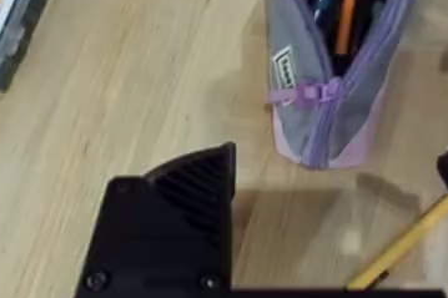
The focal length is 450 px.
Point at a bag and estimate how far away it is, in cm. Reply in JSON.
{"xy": [327, 105], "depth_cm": 29.2}
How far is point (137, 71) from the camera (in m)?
0.39
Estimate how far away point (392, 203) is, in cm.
35.6
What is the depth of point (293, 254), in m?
0.35
